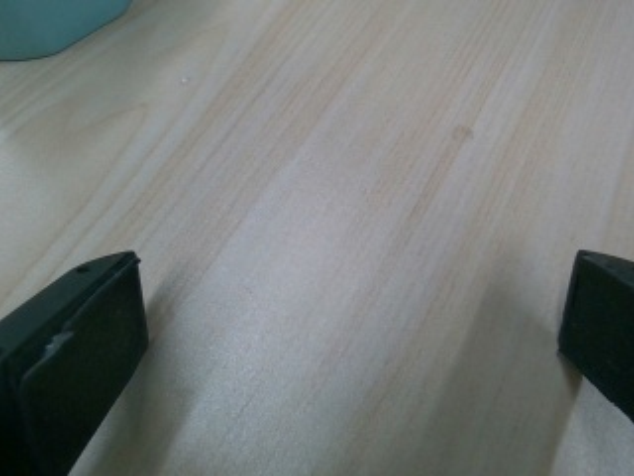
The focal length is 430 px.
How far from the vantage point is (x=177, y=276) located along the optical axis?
10.5 cm

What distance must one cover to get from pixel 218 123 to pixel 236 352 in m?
0.068

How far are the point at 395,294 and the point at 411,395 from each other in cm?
2.3

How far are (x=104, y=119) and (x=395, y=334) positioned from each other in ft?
0.340

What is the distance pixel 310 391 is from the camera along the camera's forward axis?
0.094m

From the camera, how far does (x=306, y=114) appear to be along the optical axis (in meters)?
0.130

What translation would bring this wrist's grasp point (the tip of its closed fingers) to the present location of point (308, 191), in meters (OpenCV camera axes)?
(-0.010, -0.020, 0.004)

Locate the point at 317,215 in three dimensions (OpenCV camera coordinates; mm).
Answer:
(0, -6, 114)

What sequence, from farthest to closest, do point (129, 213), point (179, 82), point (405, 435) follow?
point (179, 82)
point (129, 213)
point (405, 435)

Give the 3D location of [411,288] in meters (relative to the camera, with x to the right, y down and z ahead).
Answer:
(0.023, 0.012, 0.105)

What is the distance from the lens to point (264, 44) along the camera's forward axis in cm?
14.3

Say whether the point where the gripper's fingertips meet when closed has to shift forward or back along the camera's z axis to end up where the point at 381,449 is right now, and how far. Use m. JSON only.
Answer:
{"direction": "back", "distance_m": 0.025}

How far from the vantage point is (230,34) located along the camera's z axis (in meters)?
0.145

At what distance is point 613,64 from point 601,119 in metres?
0.026

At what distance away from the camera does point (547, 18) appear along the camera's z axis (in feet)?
0.497

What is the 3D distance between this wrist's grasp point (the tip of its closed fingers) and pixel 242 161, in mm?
41

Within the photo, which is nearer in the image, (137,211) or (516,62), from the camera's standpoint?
(137,211)

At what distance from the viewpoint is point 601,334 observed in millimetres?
73

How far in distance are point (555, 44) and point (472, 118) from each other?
0.047 metres

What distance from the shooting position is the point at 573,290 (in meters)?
0.080

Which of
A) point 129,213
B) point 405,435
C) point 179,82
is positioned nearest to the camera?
point 405,435

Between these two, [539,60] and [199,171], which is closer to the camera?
[199,171]

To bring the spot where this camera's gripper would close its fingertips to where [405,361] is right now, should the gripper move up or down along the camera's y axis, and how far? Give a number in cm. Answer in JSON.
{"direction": "down", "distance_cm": 2.0}

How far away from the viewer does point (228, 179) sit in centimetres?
11.9

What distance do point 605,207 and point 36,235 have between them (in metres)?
0.151

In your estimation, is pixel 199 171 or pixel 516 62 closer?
pixel 199 171

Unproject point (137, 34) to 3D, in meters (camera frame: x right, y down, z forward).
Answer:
(-0.061, -0.069, 0.144)
